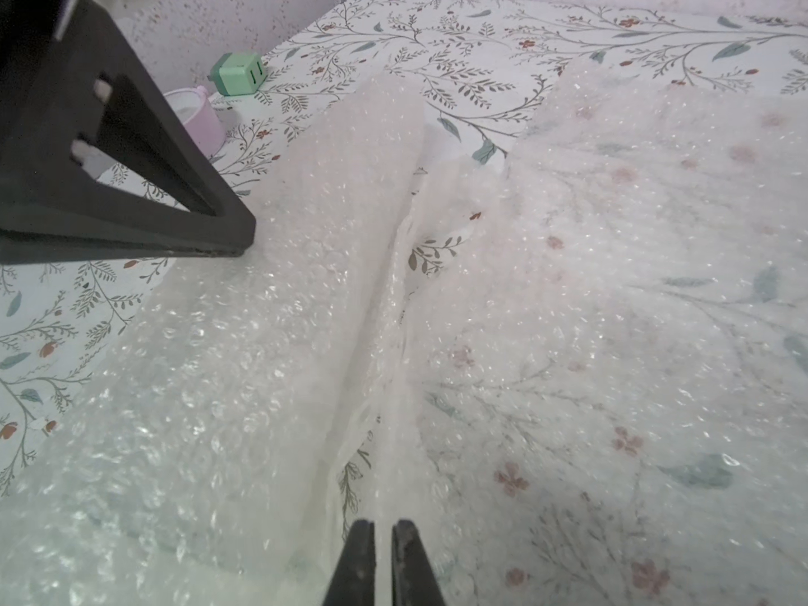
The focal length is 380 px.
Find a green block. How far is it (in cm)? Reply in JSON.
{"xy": [239, 68], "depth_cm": 40.7}
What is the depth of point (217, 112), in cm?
41.5
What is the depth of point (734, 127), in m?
0.263
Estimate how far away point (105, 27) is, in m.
0.108
